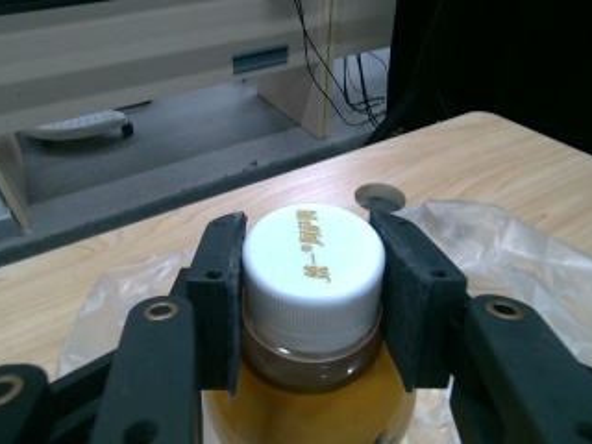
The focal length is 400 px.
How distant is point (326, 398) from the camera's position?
0.08 m

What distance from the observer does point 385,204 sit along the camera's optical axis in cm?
39.5

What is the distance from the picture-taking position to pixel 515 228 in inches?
9.65

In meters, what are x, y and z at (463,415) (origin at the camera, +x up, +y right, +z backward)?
(-0.032, 0.028, -0.068)

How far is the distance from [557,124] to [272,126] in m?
1.04

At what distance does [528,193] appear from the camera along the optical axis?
16.23 inches

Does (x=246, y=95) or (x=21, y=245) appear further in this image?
(x=246, y=95)

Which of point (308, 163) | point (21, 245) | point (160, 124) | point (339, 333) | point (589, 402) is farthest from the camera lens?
point (160, 124)

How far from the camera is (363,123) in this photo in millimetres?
1798

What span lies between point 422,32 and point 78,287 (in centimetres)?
131.9

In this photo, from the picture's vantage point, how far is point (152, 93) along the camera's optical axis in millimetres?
1246

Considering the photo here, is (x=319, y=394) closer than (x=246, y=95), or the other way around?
(x=319, y=394)

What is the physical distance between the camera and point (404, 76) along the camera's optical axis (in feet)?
4.67

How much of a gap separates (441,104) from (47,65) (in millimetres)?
1223

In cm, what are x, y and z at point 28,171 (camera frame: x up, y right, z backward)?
(20.2, -106.1, -150.9)

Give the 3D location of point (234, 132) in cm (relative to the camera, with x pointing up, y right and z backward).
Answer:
(39.3, -27.4, -174.5)

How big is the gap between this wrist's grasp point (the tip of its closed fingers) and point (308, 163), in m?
1.49

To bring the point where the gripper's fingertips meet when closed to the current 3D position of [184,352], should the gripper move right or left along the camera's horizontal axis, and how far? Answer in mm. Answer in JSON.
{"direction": "left", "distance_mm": 17}

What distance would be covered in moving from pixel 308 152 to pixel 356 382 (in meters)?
1.57

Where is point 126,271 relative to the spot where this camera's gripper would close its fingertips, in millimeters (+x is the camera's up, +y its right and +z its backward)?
(-19, -91, -94)

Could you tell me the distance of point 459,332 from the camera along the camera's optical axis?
73 mm

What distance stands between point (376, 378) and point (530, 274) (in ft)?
0.64

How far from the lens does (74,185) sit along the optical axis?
4.703ft

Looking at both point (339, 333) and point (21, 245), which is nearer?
point (339, 333)

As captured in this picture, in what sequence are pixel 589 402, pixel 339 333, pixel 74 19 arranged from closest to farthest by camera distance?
pixel 589 402
pixel 339 333
pixel 74 19

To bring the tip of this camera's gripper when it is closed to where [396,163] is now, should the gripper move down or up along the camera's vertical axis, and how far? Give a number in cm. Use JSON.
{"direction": "up", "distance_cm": 7.2}

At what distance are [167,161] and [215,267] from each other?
158.5cm
